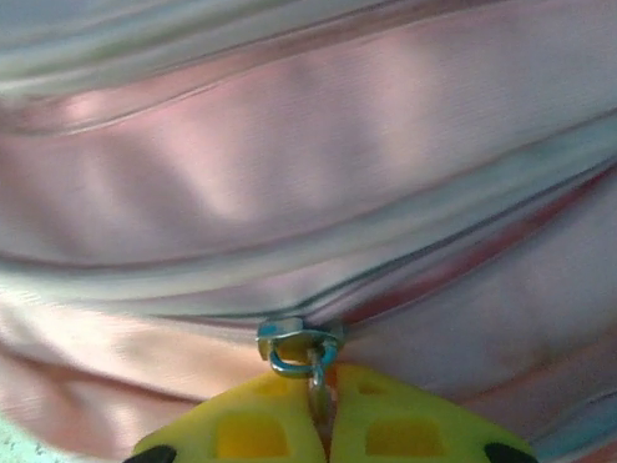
the spot at pixel (517, 34) distance from viewpoint (cm): 8
the spot at pixel (394, 68) distance from viewpoint (cm): 8
the spot at pixel (152, 191) distance from lens (cm): 9
d(the spot at pixel (394, 68), the spot at pixel (424, 409)) (cm): 6
distance from camera to the spot at pixel (424, 409) (cm): 7
